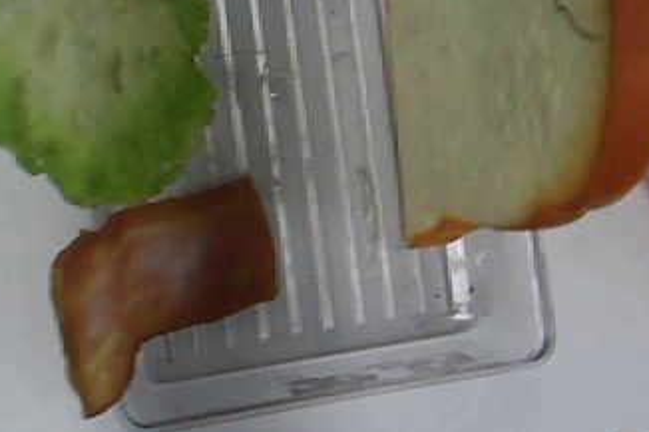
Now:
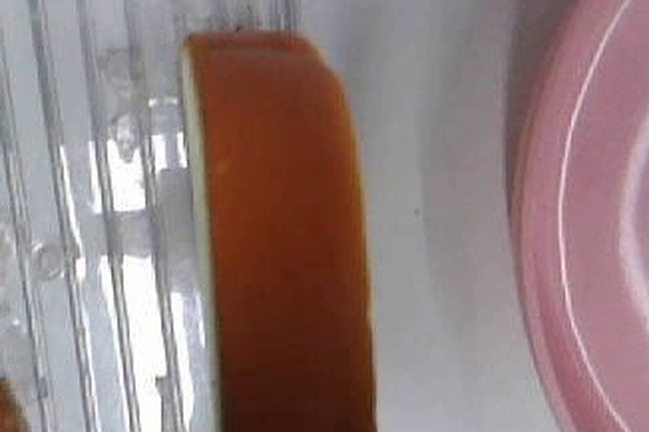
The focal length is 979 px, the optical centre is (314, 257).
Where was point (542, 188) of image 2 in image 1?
hidden
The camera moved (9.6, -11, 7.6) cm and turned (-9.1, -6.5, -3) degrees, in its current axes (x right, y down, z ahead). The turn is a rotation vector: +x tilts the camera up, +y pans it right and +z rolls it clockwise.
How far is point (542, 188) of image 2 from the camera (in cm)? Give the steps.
Same point in image 1: hidden, so can't triangulate
Depth by eye ≈ 22.1 cm
